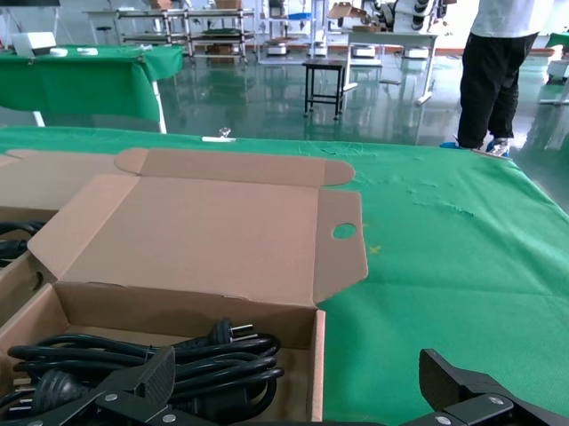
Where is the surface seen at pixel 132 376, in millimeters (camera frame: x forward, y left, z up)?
(114, 51, -53)

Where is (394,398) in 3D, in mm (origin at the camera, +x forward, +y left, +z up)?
(272, -85, -145)

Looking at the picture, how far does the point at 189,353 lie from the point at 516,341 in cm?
28.9

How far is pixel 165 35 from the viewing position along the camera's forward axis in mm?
5063

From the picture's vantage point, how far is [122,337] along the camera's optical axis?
0.32 metres

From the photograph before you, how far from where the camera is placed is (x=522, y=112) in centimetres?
317.5

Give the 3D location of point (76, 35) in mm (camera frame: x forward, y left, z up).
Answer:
(5370, 3281, 2814)

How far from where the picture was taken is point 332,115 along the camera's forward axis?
306.5 centimetres

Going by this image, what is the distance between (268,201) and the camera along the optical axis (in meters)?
0.40

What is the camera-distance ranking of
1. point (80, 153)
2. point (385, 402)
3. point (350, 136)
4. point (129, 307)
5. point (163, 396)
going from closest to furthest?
1. point (163, 396)
2. point (385, 402)
3. point (129, 307)
4. point (80, 153)
5. point (350, 136)

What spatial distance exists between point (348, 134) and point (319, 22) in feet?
9.57

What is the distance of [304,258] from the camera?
33.3 cm

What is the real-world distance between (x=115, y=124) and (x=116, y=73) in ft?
3.36

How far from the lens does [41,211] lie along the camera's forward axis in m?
0.42

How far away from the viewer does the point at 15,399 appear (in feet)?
0.81

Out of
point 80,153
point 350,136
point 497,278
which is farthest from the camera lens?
point 350,136

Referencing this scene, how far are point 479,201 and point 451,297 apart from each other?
0.23 metres

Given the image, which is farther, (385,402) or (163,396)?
(385,402)

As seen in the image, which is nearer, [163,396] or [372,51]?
[163,396]

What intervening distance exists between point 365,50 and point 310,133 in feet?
7.29

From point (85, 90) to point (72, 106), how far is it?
17.0 cm

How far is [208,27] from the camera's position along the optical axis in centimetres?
502.7

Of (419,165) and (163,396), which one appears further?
(419,165)
